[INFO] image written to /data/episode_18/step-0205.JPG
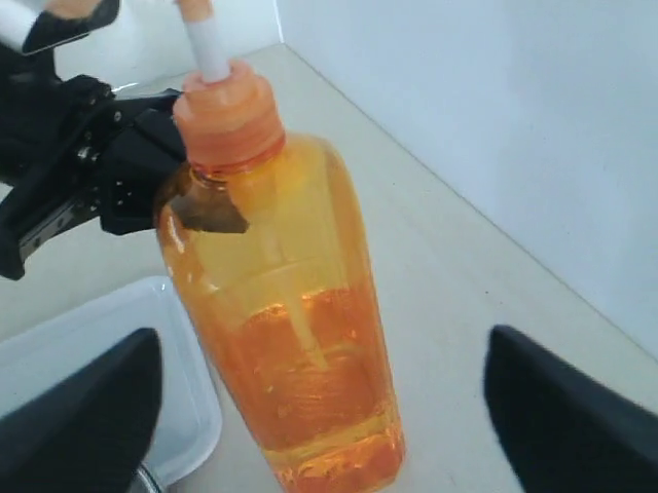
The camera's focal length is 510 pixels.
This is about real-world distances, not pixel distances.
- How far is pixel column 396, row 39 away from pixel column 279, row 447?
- 40.0 cm
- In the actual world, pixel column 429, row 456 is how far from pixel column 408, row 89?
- 34.6 cm
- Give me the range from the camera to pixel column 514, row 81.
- 35.5 cm
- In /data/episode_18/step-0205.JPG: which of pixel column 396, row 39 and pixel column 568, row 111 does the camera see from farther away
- pixel column 396, row 39
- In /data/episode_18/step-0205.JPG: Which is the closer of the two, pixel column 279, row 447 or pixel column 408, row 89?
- pixel column 279, row 447
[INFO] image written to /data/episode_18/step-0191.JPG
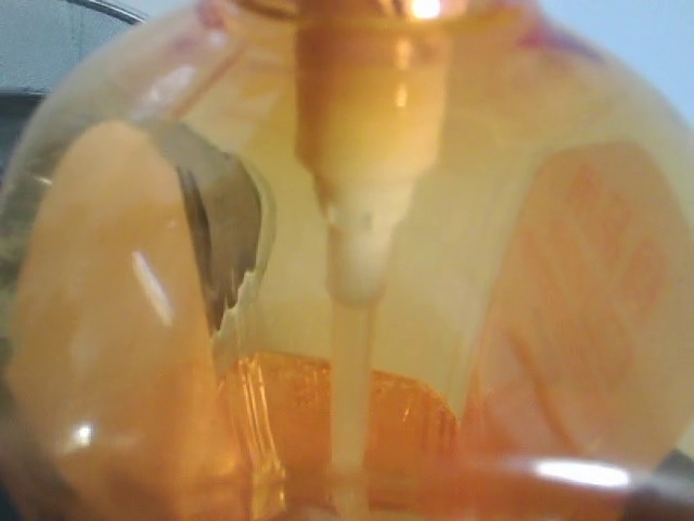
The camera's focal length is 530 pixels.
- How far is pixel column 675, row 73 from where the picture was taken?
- 38.2 cm
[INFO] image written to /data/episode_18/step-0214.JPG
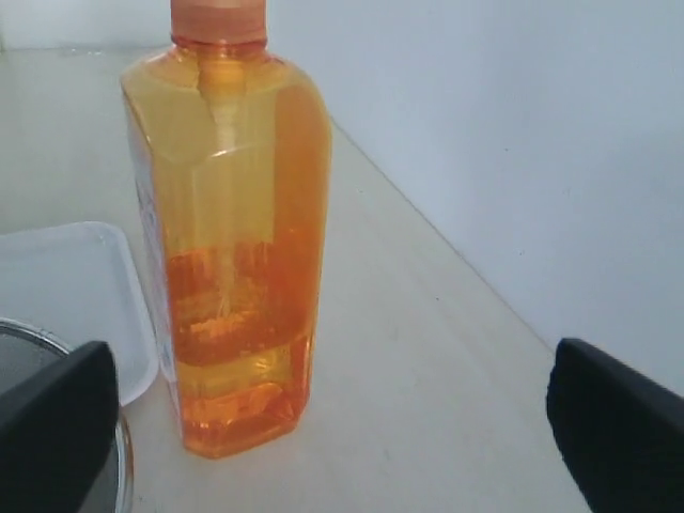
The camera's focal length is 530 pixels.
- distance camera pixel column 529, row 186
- 38.3 cm
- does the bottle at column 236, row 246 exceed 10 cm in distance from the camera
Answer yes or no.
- yes
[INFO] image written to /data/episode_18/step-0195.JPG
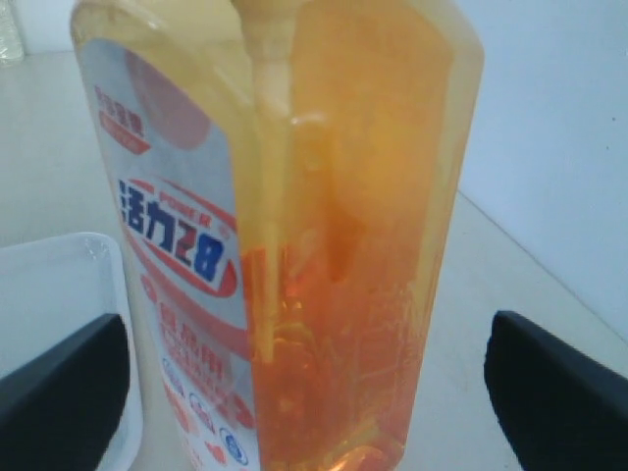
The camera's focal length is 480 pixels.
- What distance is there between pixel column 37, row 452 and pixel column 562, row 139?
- 31.0 cm
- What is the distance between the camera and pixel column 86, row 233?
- 35.0 cm
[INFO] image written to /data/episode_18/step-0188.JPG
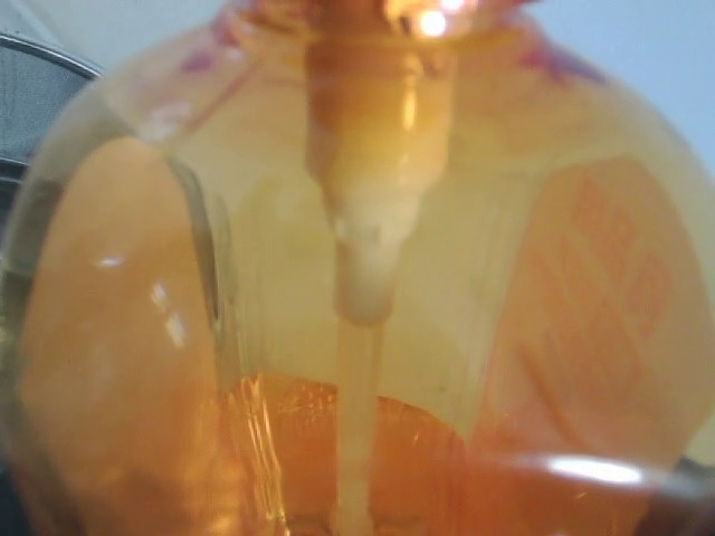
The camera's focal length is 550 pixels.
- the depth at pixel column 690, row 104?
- 34.3 cm
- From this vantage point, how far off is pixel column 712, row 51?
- 32.5 cm
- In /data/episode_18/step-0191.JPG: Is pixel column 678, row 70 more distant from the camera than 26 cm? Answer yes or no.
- yes
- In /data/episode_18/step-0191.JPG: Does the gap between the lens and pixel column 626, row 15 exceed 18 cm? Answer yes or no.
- yes
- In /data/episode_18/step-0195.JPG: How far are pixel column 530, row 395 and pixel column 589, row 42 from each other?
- 25.1 cm
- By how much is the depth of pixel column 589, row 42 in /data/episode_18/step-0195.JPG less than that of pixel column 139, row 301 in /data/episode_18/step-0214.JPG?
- 10.4 cm
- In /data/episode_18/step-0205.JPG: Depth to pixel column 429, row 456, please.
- 29.9 cm
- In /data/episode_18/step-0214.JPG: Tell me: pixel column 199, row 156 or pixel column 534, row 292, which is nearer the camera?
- pixel column 199, row 156
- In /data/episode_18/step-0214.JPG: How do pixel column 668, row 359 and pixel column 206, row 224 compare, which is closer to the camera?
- pixel column 206, row 224
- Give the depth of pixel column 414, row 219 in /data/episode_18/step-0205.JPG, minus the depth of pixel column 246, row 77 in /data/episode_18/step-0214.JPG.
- 27.4 cm
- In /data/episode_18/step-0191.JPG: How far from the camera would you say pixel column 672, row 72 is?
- 38.3 cm
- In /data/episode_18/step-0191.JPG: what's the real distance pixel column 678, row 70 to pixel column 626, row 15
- 5.3 cm
